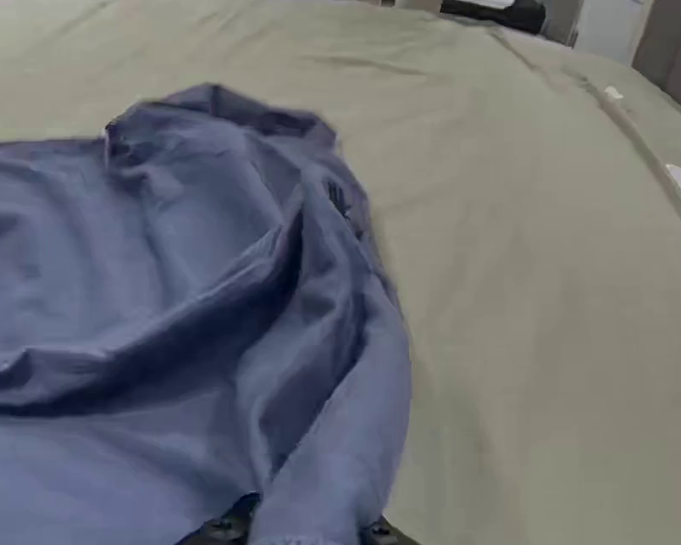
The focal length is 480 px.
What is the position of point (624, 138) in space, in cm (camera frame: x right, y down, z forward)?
(37.9, -18.0, 55.9)

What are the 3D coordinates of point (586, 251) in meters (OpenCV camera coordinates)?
(0.194, -0.018, 0.350)

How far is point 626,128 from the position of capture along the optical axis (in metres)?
0.580

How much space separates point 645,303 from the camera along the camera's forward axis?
314 millimetres

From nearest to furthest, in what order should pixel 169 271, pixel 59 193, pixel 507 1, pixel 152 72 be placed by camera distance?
pixel 169 271, pixel 59 193, pixel 152 72, pixel 507 1

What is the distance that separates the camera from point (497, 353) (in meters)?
0.260

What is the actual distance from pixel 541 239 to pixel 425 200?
0.312 feet

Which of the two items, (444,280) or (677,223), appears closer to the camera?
(444,280)

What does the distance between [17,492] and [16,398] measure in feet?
0.132

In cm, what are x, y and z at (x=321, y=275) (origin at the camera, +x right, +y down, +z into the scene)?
(-0.8, 0.1, 20.7)

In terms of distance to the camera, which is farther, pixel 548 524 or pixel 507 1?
pixel 507 1

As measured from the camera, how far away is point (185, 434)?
0.168 metres

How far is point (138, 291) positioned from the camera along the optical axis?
0.749 feet

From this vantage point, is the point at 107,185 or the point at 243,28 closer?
the point at 107,185

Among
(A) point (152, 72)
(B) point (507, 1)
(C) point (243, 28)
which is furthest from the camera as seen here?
(B) point (507, 1)

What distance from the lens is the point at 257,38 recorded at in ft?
2.072

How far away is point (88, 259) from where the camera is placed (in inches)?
9.80

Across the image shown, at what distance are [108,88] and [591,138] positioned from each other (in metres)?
0.565

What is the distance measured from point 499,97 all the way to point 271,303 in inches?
19.65

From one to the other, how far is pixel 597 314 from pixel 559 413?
97mm

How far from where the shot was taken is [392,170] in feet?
1.284

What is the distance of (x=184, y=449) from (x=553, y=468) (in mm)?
173

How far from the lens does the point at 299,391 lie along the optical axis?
17.2cm
